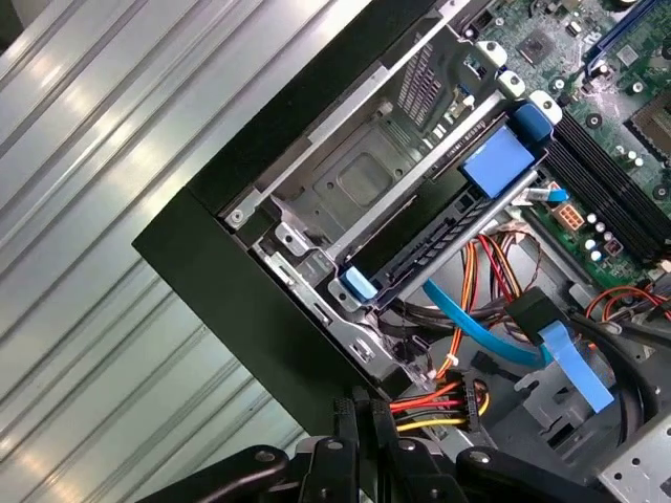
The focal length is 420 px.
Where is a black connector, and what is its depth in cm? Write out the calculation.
Pixel: (532, 311)
Endpoints: (521, 328), (552, 302)
Apparent span = sqrt((552 - 521)**2 + (328 - 302)**2) = 40 px
Actual span ~ 1.3 cm
Distance = focal length * actual span / apparent span = 420 * 1.3 / 40 = 13.7 cm
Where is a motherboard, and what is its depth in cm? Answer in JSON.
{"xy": [600, 58], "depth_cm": 30.9}
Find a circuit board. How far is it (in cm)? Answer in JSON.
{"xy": [546, 36], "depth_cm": 31.5}
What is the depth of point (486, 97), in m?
0.20
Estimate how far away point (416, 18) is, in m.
0.17
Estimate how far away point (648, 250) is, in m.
0.31
